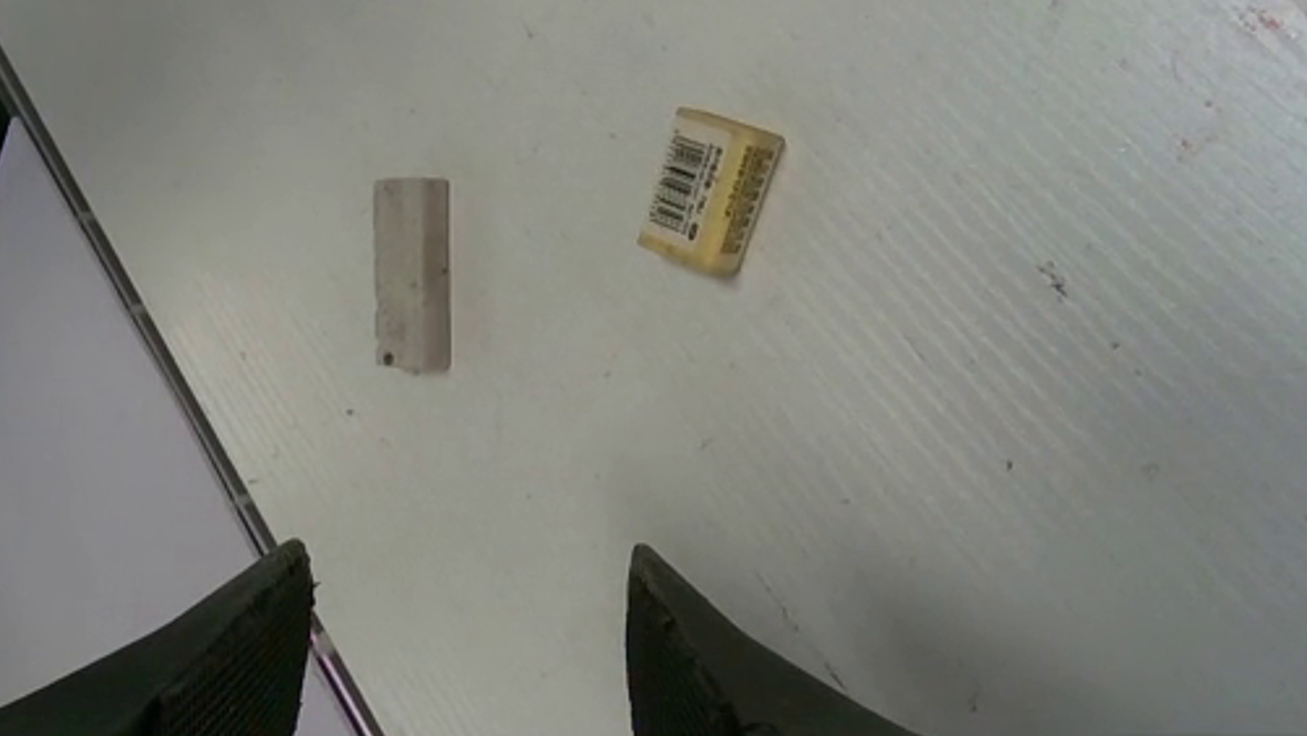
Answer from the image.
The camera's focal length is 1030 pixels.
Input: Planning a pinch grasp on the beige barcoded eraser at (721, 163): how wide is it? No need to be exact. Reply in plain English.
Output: My estimate is 23 millimetres.
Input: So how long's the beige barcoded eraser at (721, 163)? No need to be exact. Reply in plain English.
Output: I'd put the beige barcoded eraser at (721, 163) at 32 millimetres.
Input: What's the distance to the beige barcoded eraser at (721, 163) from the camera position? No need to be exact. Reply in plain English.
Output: Roughly 222 millimetres from the viewpoint.
